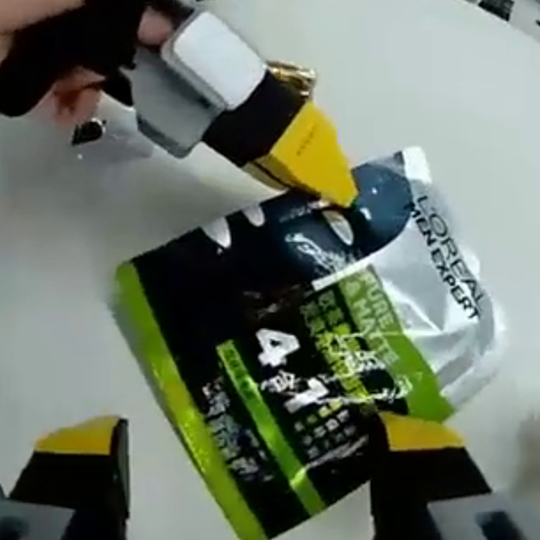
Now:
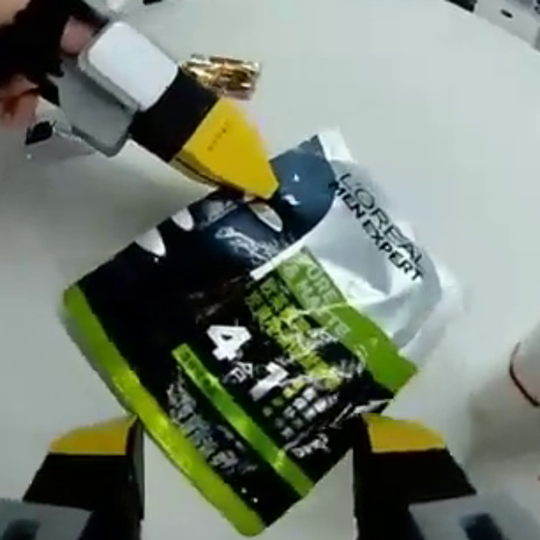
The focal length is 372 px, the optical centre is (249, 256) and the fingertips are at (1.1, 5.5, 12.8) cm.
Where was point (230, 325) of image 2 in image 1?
[280, 331]
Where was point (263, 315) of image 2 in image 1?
[316, 327]
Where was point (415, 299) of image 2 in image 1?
[470, 337]
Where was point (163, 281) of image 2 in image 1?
[222, 275]
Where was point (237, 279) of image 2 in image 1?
[296, 287]
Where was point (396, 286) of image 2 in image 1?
[451, 323]
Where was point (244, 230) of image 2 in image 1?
[313, 237]
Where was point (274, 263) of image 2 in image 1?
[337, 277]
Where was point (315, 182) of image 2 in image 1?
[390, 200]
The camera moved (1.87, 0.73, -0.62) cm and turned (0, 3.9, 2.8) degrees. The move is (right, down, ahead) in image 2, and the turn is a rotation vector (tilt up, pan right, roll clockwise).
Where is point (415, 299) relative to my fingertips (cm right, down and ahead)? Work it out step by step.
Match in image 1: (470, 337)
Lens distortion: too large to triangulate
Depth by eye ≈ 15.0 cm
Right of the camera ≈ 7.3 cm
Down from the camera ≈ 1.9 cm
Offset = (right, down, depth) - fingertips = (7.3, 1.9, 15.0) - (1.1, 5.5, 12.8) = (6.2, -3.6, 2.2) cm
Between the fingers? no
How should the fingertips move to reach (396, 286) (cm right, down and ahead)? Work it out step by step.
Match in image 1: (451, 323)
Lens distortion: too large to triangulate
Depth by eye ≈ 15.1 cm
Right of the camera ≈ 6.3 cm
Down from the camera ≈ 1.3 cm
Offset = (right, down, depth) - fingertips = (6.3, 1.3, 15.1) - (1.1, 5.5, 12.8) = (5.2, -4.2, 2.3) cm
Between the fingers? no
